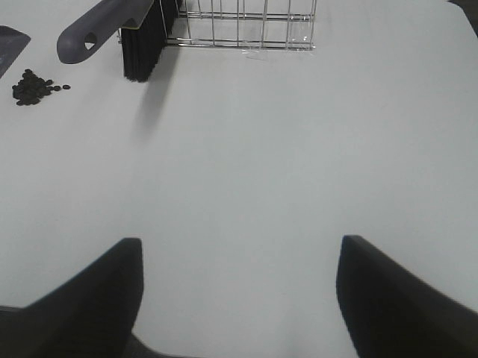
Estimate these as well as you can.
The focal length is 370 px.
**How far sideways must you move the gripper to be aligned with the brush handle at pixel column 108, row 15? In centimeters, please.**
Left 13.0 centimeters

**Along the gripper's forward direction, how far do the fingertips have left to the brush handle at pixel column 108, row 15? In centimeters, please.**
32.7 centimeters

